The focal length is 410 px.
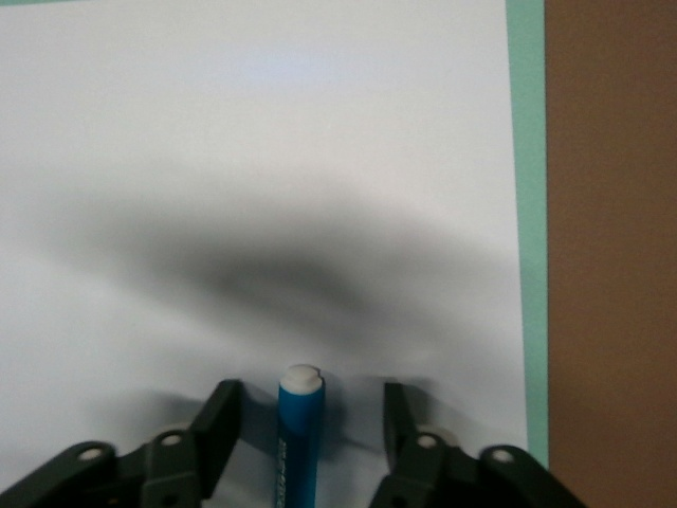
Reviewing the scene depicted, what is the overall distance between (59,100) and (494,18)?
157 millimetres

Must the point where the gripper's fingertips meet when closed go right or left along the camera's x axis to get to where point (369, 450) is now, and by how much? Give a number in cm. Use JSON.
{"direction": "right", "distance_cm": 2.2}

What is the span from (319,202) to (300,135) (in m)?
0.025

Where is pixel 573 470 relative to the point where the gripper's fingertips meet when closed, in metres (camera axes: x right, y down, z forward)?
(0.107, 0.029, 0.004)

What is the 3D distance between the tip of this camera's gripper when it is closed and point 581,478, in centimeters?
11.5

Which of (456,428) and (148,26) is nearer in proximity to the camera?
(148,26)

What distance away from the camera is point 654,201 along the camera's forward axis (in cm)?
15.6

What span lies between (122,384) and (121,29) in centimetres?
12.9

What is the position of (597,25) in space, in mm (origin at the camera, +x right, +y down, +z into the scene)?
(94, -84, 148)

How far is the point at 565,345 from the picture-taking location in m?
0.161

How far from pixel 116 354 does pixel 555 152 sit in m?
0.182

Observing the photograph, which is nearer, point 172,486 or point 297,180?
point 172,486

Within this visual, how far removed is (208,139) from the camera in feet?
0.479

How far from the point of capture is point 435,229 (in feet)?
0.500

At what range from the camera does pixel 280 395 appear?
0.494ft

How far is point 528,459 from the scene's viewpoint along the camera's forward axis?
10.5cm

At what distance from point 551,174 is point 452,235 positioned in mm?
45

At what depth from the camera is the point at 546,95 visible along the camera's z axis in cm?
15.0

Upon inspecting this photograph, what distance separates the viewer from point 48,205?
14.6 cm

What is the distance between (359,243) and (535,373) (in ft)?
0.285

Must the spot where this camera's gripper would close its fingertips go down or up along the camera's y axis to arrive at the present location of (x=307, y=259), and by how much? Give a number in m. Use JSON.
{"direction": "up", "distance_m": 0.058}

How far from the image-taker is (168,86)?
0.143 metres

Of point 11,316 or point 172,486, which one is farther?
point 11,316

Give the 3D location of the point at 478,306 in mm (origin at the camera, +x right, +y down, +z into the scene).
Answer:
(53, 19, 156)

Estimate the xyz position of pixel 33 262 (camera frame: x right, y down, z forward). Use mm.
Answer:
(-113, 3, 148)
